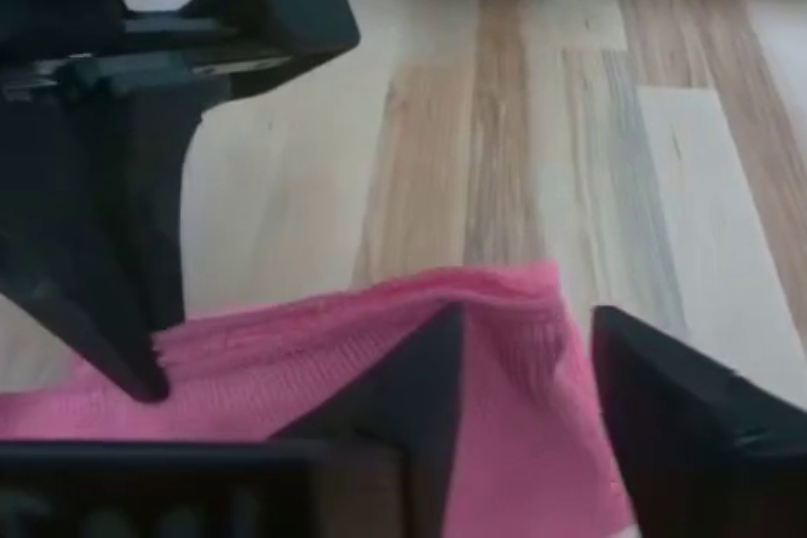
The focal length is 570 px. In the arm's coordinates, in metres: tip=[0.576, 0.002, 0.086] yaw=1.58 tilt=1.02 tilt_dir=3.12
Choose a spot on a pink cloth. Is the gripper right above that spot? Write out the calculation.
Pink cloth: at (257, 363)
Spot straight below the gripper: (493, 447)
Offset right in the image ~ -0.066 m
Offset up in the image ~ 0.011 m
Image right, in the arm's axes = (cos(yaw), sin(yaw)) = (cos(1.58), sin(1.58)) = (-0.009, 1.000)
Image up, in the arm's axes = (-sin(yaw), cos(yaw)) = (-1.000, -0.009)
Move = offset right * image right + offset up * image up = -0.066 * (-0.009, 1.000) + 0.011 * (-1.000, -0.009) = (-0.010, -0.066) m
New position = tip + move = (0.576, 0.002) + (-0.010, -0.066) = (0.566, -0.064) m
Distance to move = sqrt((-0.010)**2 + (-0.066)**2) = 0.067 m
Lined up (within 0.02 m)? 0.067 >= 0.02, so no
